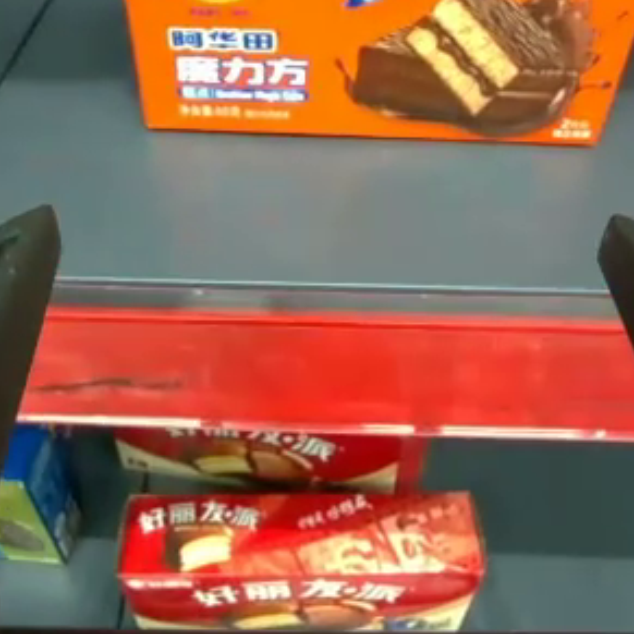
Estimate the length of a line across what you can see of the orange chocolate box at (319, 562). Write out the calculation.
Physical span ≈ 25.7 cm
Opposite edges: (120, 562), (482, 562)
Apparent span = 482 − 120 = 362 px
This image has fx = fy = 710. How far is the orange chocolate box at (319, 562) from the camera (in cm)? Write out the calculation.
Distance = focal length × physical span / apparent span = 710 × 25.7 / 362 = 50.4 cm
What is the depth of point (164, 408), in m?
0.248
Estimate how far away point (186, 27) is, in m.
0.268
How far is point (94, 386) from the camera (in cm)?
24.5
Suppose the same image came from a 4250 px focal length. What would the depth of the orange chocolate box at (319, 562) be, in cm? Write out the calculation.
Distance = focal length × physical span / apparent span = 4250 × 25.7 / 362 = 301.7 cm
